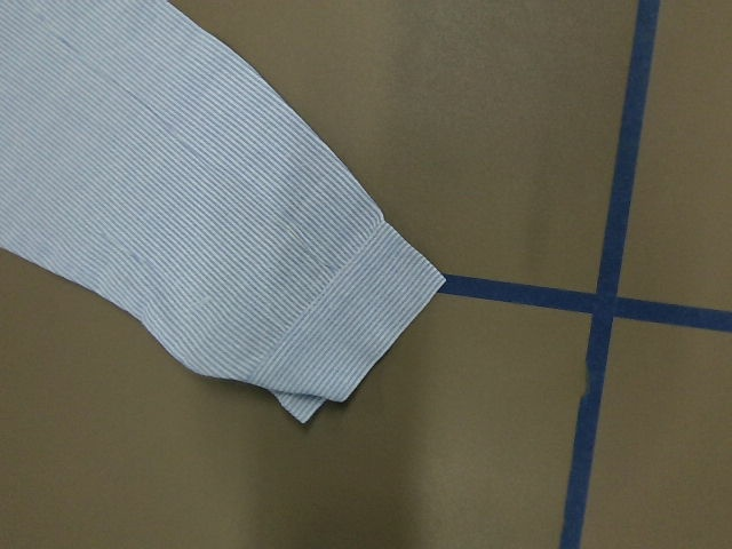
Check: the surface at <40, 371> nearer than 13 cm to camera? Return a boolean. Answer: false
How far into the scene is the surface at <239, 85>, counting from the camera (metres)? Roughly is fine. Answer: Relative to the camera, the surface at <239, 85> sits at a depth of 0.27 m.
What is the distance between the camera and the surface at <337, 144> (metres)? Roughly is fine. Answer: The distance from the camera to the surface at <337, 144> is 0.27 m.
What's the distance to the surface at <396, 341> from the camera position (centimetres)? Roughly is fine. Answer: From where the picture was taken, the surface at <396, 341> is about 27 cm away.
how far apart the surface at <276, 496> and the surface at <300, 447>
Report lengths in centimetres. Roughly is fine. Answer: A string stretched from the surface at <276, 496> to the surface at <300, 447> would measure 3 cm.
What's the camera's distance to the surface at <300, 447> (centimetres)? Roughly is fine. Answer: The surface at <300, 447> appears at a camera distance of 28 cm.
